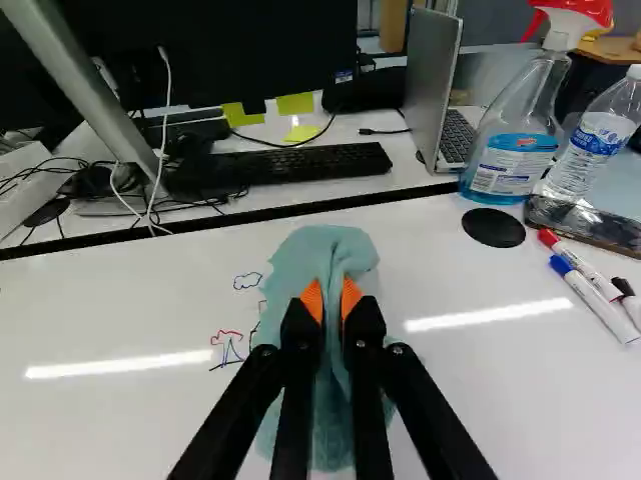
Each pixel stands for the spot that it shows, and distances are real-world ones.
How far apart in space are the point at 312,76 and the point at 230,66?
13.9cm

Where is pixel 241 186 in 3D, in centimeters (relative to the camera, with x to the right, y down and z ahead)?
(-17.4, -12.5, 47.4)

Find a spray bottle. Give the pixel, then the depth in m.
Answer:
[515,125], 0.326 m

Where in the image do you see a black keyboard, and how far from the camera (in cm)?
[289,167], 46.9 cm

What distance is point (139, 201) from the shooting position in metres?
0.457

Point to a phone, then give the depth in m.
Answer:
[591, 224], 0.353 m

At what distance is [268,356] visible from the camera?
0.395ft

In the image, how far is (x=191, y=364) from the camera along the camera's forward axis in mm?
271

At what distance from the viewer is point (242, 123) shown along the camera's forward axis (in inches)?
19.92

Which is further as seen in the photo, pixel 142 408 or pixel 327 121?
pixel 327 121

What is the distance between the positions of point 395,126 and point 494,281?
0.484m

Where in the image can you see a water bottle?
(597, 139)

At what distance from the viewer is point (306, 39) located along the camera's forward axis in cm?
38.5

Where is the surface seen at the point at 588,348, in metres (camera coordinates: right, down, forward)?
(0.282, 0.109, 0.251)

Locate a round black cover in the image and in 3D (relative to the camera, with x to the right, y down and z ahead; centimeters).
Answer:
(492, 228), at (25.6, -3.2, 37.4)

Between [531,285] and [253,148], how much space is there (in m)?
0.612

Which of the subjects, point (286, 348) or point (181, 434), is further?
point (181, 434)

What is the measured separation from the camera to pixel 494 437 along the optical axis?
0.209 m

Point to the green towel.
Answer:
[326, 245]

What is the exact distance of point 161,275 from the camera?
14.08 inches

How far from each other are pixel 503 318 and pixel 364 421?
27.1 cm

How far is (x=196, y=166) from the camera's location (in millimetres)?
494

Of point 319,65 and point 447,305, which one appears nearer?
point 447,305
